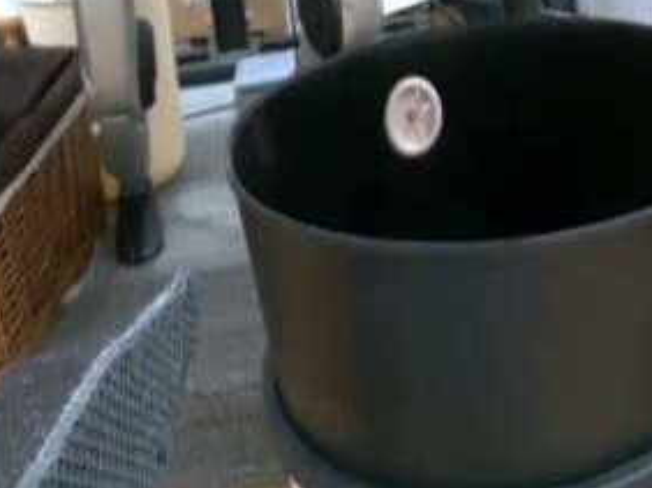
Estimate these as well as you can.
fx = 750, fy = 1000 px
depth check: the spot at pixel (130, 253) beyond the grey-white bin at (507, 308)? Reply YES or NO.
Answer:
YES
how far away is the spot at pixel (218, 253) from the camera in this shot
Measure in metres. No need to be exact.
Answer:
1.20m
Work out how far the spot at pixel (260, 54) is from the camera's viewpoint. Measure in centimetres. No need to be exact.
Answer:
183cm
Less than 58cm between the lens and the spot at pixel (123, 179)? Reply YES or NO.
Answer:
NO
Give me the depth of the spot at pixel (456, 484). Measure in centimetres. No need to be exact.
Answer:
26cm
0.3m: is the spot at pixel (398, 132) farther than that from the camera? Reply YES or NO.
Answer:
YES
